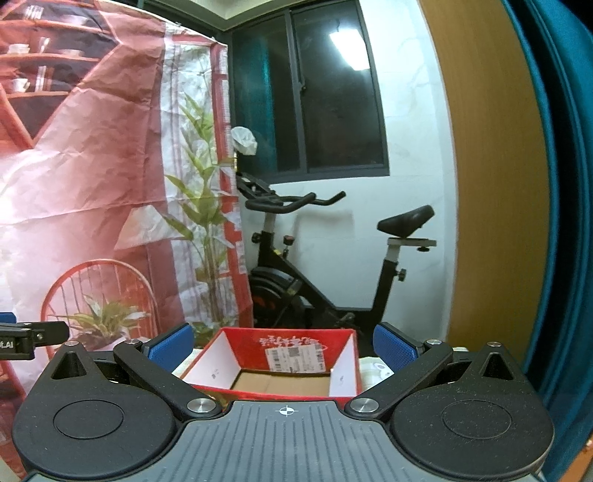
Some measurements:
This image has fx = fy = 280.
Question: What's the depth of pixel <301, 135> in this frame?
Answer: 153.3 centimetres.

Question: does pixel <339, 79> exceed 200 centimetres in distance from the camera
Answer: No

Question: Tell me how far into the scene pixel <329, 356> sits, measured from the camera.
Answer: It's about 58.9 centimetres away.

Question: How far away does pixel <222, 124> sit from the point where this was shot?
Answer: Approximately 107.3 centimetres.

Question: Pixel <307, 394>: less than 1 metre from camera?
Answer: Yes

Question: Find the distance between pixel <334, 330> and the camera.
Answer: 57.9 centimetres or so.

